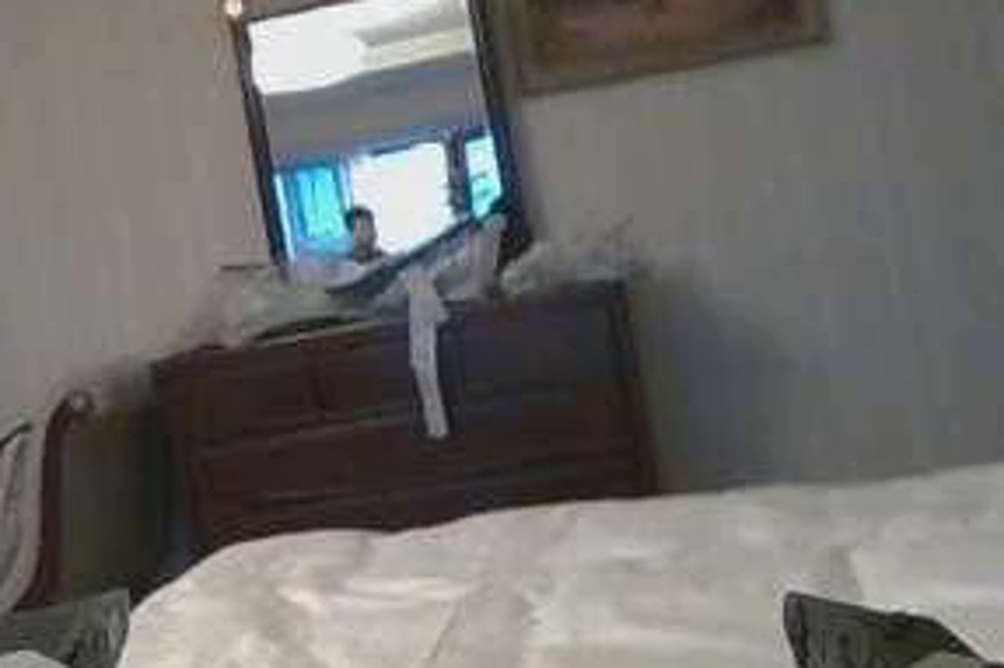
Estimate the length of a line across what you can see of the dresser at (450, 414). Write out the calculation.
True size ≈ 114.8 cm
Opposite edges: (173, 458), (637, 386)
Size in pixels = √((637 − 173)² + (458 − 386)²) = 470 px
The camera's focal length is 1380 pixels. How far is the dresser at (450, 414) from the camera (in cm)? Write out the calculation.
Depth = focal length × true size / size in pixels = 1380 × 114.8 / 470 = 337.1 cm
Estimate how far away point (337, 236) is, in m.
3.773
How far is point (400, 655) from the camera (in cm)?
118.7
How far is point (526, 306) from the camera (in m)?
3.219
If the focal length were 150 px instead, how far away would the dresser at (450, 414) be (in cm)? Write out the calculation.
Depth = focal length × true size / size in pixels = 150 × 114.8 / 470 = 36.6 cm
